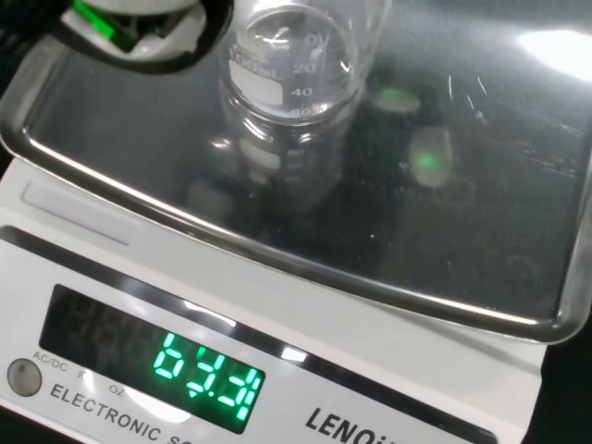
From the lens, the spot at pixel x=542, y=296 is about 17 cm away.
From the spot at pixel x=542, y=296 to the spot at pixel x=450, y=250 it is 3 cm.
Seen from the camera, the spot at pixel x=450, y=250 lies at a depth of 18 cm.
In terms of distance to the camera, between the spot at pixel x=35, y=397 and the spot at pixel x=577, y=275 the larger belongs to the spot at pixel x=35, y=397.
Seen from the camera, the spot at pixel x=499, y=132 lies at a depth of 19 cm.
